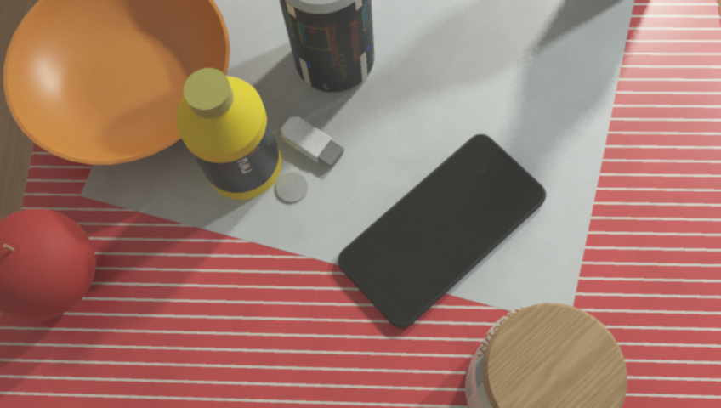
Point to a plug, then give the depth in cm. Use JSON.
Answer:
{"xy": [311, 141], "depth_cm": 60.5}

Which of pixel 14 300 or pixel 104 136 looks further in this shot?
pixel 104 136

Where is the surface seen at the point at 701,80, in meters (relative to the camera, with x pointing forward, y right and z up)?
(0.620, 0.273, 0.099)

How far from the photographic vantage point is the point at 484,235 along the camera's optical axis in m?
0.576

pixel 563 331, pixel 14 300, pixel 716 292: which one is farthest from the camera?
pixel 716 292

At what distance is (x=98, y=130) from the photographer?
0.624 metres

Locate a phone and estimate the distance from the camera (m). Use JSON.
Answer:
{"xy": [440, 229], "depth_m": 0.579}

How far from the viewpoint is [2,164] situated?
1.454 m

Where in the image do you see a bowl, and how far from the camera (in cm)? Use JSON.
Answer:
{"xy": [109, 73], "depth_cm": 64.3}

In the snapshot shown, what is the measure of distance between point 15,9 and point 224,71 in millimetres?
1180

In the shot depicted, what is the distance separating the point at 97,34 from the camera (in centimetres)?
65.1

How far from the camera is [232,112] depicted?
0.509 meters

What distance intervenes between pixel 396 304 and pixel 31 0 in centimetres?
132.6

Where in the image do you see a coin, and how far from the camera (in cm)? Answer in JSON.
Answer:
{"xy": [292, 187], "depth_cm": 60.3}

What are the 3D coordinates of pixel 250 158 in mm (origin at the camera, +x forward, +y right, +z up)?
(542, -77, 32)

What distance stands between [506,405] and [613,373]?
0.065 metres

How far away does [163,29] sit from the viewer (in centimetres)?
65.1

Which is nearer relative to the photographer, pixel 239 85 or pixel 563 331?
pixel 563 331

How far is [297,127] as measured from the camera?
2.002ft

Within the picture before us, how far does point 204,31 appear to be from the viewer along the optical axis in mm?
632

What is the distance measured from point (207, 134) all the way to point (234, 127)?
0.74 inches
